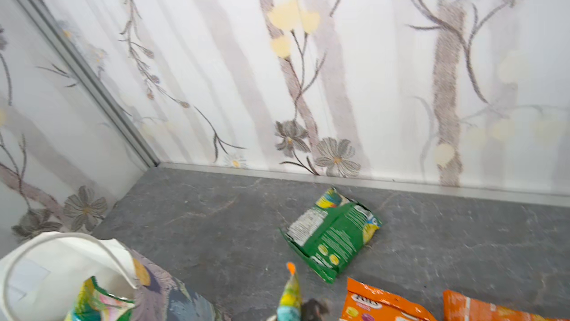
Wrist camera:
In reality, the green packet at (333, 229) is 13.4 centimetres wide.
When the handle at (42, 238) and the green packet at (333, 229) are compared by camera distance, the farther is the green packet.
